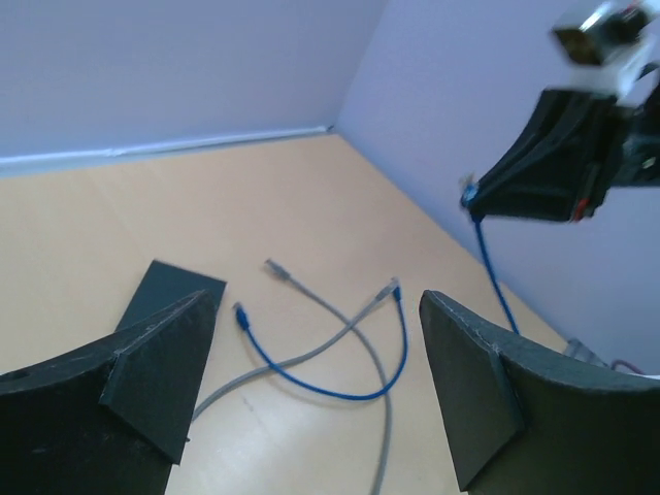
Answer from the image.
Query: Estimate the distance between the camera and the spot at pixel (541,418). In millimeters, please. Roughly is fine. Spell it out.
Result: sixty-six millimetres
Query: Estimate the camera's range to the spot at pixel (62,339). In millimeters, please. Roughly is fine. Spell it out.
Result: four hundred thirty-one millimetres
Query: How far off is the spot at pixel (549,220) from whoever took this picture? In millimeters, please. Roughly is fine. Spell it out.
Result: three hundred thirty-three millimetres
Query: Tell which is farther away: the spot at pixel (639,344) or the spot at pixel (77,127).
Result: the spot at pixel (639,344)
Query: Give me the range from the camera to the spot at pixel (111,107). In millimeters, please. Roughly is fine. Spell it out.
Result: six hundred thirty-one millimetres
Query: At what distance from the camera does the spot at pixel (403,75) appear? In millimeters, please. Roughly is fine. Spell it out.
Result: eight hundred ninety-one millimetres
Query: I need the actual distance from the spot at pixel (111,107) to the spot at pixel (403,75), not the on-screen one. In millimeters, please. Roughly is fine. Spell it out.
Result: five hundred ninety-two millimetres
